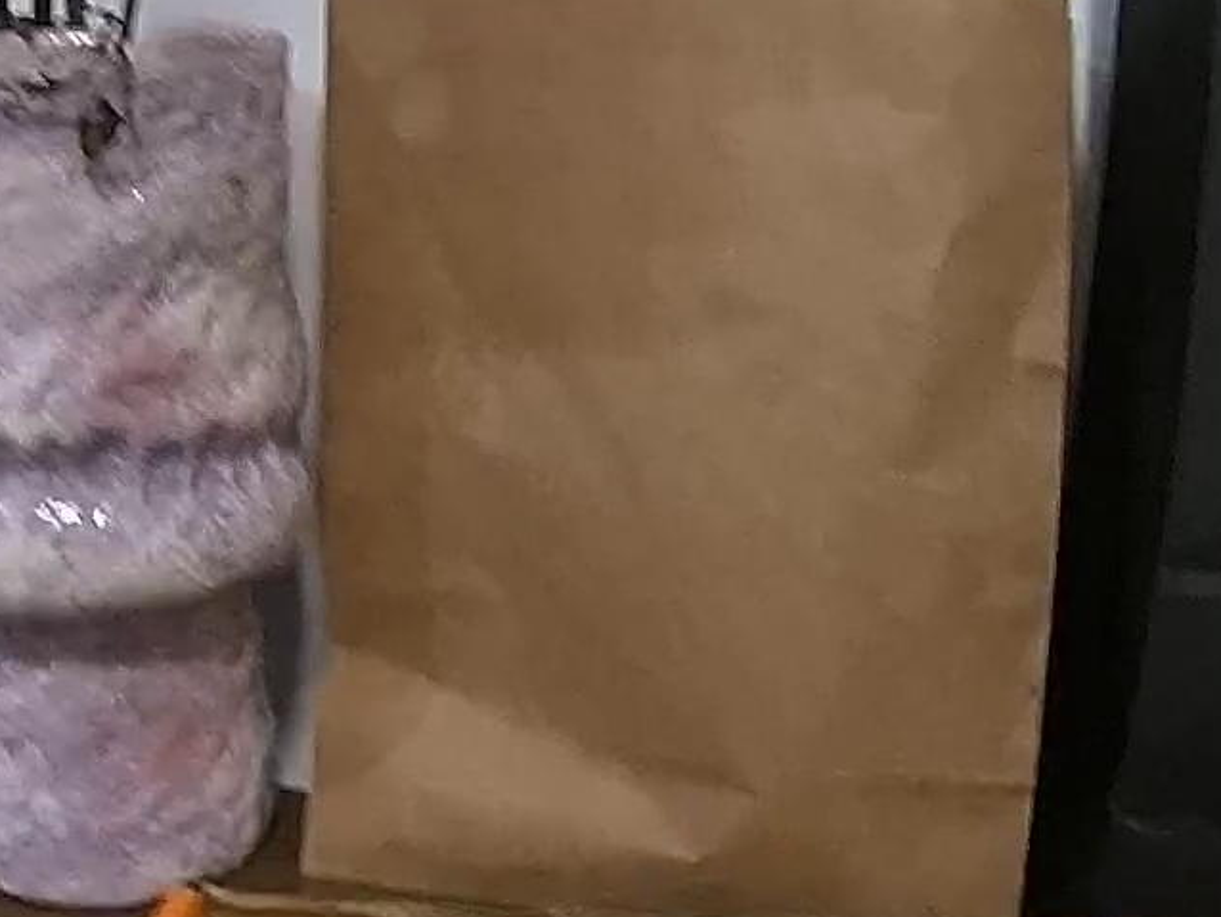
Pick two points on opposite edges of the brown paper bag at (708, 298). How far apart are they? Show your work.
Physical span ≈ 20.2 cm
Edges: (326, 288), (1068, 309)
Span in pixels = √((1068 − 326)² + (309 − 288)²) = 742 px
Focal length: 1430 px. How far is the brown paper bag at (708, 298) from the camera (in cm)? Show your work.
Depth = focal length × physical span ÷ span in pixels = 1430 × 20.2 ÷ 742 = 38.9 cm
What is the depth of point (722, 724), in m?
0.38
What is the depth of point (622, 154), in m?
0.35
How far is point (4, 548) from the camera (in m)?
0.33
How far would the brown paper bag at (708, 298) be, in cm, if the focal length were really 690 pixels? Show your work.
Depth = focal length × physical span ÷ span in pixels = 690 × 20.2 ÷ 742 = 18.8 cm
